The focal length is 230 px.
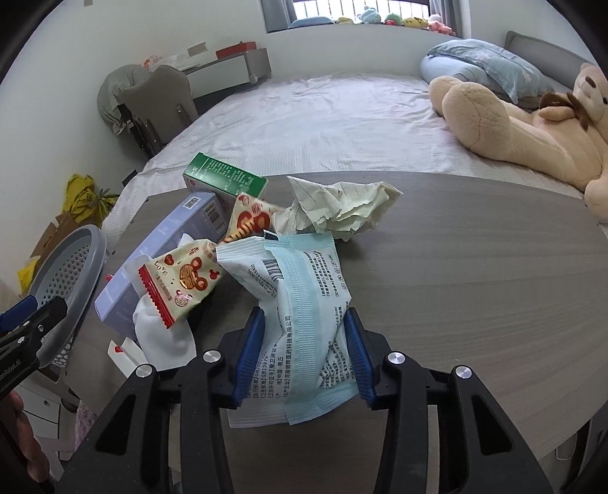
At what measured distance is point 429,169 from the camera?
39.7cm

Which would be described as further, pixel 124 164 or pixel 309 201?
pixel 124 164

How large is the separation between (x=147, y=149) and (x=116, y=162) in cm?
26.8

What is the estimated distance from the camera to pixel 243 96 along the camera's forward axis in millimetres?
1049

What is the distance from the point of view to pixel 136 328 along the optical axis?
0.124 m

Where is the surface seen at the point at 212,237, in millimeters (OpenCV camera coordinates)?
(-85, -16, 206)

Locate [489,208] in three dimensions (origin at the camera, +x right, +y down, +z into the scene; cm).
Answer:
(20.1, -5.1, 19.2)

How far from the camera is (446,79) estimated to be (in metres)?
0.501

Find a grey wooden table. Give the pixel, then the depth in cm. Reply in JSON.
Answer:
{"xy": [475, 274], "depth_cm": 15.2}

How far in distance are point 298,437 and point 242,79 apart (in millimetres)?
1480

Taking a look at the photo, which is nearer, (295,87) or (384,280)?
(384,280)

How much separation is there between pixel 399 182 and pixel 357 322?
18.9 cm

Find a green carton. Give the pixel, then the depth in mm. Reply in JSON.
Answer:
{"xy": [224, 179], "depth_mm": 195}

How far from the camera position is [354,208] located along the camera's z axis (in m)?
0.145

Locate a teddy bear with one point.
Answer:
(524,125)

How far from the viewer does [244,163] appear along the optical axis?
19.61 inches

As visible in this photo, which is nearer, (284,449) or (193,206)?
(284,449)

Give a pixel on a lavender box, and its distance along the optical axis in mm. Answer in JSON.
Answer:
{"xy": [167, 243], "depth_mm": 167}

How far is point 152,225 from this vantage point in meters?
0.261

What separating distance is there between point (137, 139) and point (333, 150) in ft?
4.693

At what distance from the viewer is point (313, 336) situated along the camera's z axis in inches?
3.92
